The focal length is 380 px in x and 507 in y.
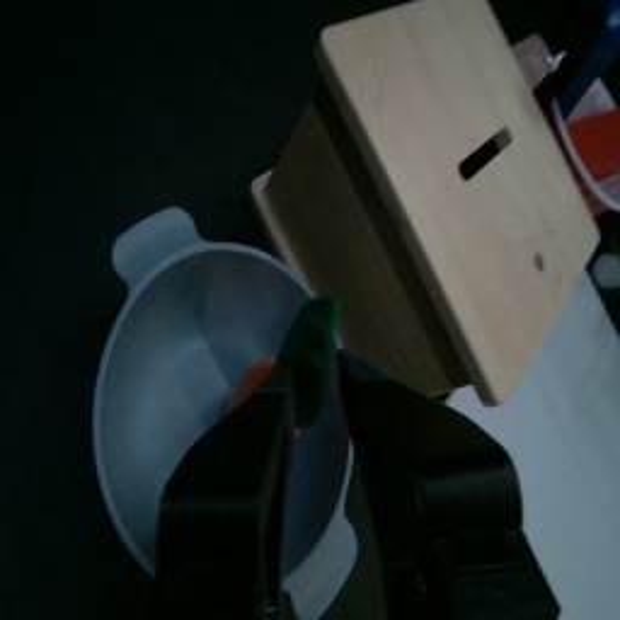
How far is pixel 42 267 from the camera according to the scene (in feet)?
0.62

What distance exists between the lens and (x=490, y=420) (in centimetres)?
29.2

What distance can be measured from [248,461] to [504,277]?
0.15 m

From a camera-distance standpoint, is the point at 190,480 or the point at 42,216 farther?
the point at 42,216

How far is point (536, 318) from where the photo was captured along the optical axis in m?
0.19

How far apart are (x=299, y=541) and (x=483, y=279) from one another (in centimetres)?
12.4

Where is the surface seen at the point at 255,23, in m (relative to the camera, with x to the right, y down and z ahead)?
(-0.037, -0.169, 0.291)

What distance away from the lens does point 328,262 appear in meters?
0.22

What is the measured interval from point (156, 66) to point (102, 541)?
213 mm

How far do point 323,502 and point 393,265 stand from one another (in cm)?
9.3

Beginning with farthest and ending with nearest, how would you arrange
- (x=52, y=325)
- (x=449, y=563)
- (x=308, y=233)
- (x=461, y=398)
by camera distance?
(x=461, y=398) → (x=308, y=233) → (x=52, y=325) → (x=449, y=563)

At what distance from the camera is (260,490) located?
0.07m

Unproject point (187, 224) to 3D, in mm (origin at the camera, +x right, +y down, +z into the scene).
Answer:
(-65, -37, 211)

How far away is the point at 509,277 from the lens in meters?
0.18

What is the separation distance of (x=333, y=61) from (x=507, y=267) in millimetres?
112

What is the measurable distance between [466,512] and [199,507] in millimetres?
50

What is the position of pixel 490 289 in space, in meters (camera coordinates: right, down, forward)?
(0.088, -0.008, 0.177)

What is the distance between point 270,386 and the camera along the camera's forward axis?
11.8 centimetres

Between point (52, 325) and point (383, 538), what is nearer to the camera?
point (383, 538)

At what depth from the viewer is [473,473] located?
7.2 cm

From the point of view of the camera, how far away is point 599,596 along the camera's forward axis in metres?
0.31

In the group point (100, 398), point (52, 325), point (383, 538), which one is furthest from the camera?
point (52, 325)
